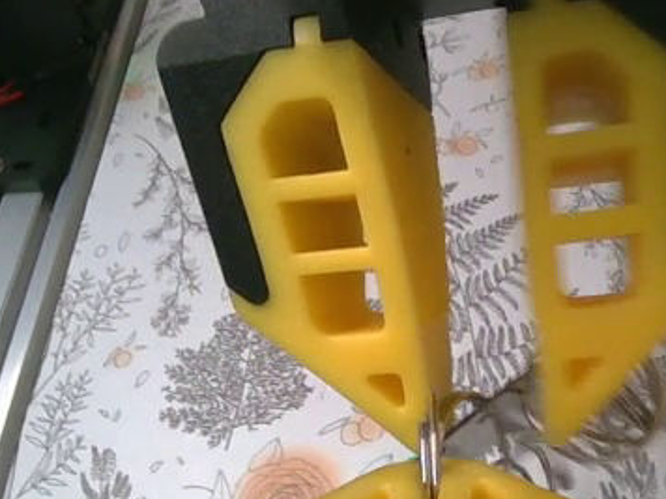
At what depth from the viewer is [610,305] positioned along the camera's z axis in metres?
0.093

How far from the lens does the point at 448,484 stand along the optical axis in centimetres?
8.2

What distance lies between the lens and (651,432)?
0.276 meters

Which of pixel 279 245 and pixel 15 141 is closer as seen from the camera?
pixel 279 245

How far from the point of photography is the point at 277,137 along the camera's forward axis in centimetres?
9.9

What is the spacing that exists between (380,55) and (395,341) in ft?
0.135

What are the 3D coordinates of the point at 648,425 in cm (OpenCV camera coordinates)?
(12.4, 6.9, 27.7)

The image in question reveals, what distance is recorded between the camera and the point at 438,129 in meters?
0.381

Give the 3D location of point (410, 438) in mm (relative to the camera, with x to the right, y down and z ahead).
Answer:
(12, 28, 108)

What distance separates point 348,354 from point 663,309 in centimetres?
4.4

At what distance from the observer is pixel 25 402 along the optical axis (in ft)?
1.080

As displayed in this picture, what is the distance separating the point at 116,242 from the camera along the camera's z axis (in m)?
0.370

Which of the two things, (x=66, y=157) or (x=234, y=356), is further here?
(x=66, y=157)

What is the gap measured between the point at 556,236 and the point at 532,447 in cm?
21.2

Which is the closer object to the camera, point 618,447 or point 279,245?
point 279,245

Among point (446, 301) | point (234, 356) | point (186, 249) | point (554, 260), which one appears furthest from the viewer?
point (186, 249)

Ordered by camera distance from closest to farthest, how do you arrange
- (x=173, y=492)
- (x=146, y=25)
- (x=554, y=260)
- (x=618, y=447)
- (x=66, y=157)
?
(x=554, y=260), (x=618, y=447), (x=173, y=492), (x=66, y=157), (x=146, y=25)

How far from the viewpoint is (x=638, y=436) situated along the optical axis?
27.6cm

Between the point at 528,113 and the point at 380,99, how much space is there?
0.022 metres

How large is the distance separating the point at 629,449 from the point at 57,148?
1.034 ft

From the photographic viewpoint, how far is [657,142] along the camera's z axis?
8.5cm

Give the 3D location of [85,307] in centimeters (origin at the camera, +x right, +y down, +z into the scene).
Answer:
(-11.2, 2.6, 35.1)
